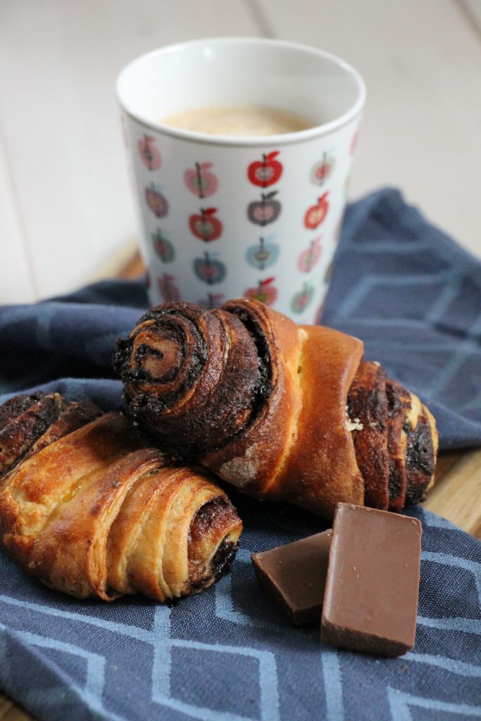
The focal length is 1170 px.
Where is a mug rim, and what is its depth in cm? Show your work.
Location: (245, 139)
Edges: (115, 91), (364, 99)
Span in the image = sqrt((364 - 115)^2 + (99 - 91)^2) = 249 px
Real span: about 8.5 cm
Distance = focal length * real span / span in the image = 1170 * 8.5 / 249 = 39.9 cm
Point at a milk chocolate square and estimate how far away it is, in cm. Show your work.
Location: (371, 581)
Edges: (368, 652), (374, 510)
Span in the image = sqrt((374 - 368)^2 + (652 - 510)^2) = 142 px
Real span: about 4.0 cm
Distance = focal length * real span / span in the image = 1170 * 4.0 / 142 = 33.0 cm
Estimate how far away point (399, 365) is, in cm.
46.4
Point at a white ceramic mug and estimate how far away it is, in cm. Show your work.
Location: (240, 178)
Edges: (234, 37), (246, 295)
Span in the image = sqrt((246 - 234)^2 + (295 - 37)^2) = 258 px
Real span: about 9.4 cm
Distance = focal length * real span / span in the image = 1170 * 9.4 / 258 = 42.6 cm
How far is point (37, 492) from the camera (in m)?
0.340
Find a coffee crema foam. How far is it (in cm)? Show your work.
Location: (239, 121)
Edges: (162, 120), (315, 124)
Span in the image = sqrt((315 - 162)^2 + (124 - 120)^2) = 153 px
Real span: about 5.7 cm
Distance = focal length * real span / span in the image = 1170 * 5.7 / 153 = 43.6 cm
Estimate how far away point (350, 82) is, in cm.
42.5
